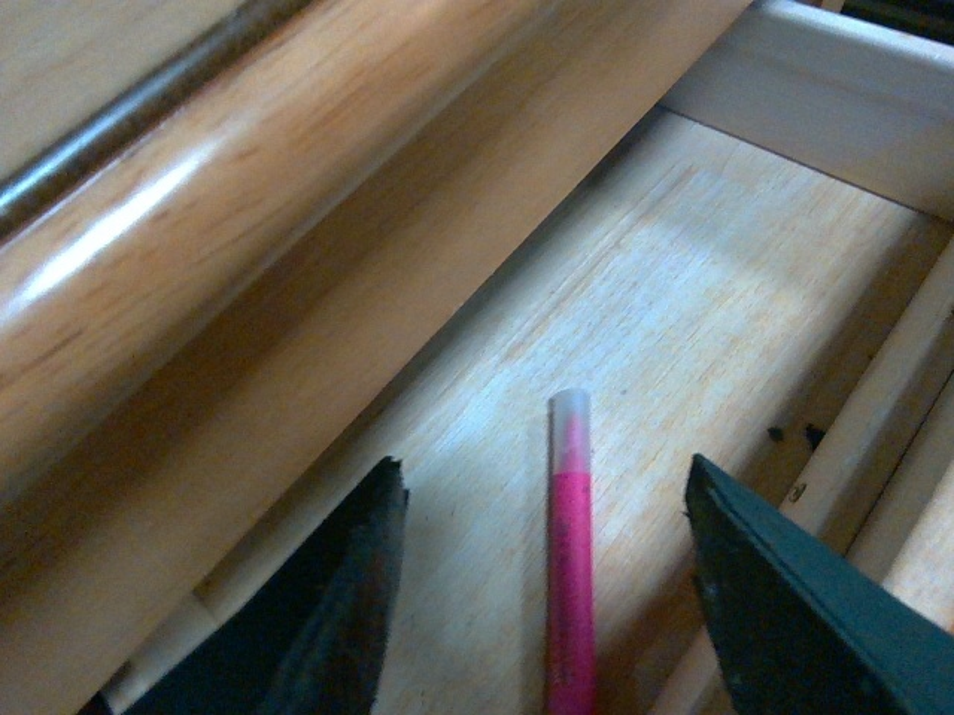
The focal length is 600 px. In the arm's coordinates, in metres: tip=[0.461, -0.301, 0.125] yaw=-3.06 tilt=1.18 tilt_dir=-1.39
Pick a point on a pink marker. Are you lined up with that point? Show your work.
Pink marker: at (570, 566)
Where the gripper would land, going straight down: (581, 643)
Offset right in the image: about -0.001 m
Offset up in the image: about 0.025 m
Image right, in the arm's axes = (cos(yaw), sin(yaw)) = (cos(-3.06), sin(-3.06)) = (-0.997, -0.082)
Image up, in the arm's axes = (-sin(yaw), cos(yaw)) = (0.082, -0.997)
Move = offset right * image right + offset up * image up = -0.001 * (-0.997, -0.082) + 0.025 * (0.082, -0.997) = (0.003, -0.025) m
Goal = tip + move = (0.461, -0.301) + (0.003, -0.025) = (0.464, -0.326) m
Length of the move = sqrt(0.003^2 + (-0.025)^2) = 0.025 m
Lined up (within 0.02 m)? 0.025 >= 0.02, so no
